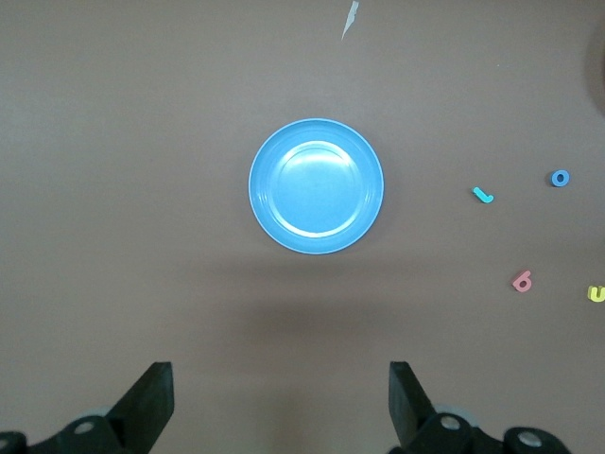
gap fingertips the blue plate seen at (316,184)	41 cm.
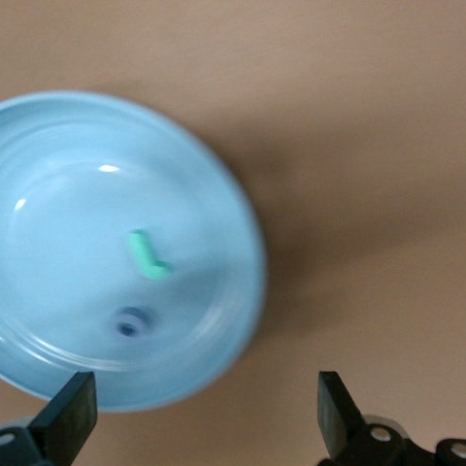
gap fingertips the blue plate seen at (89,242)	11 cm.
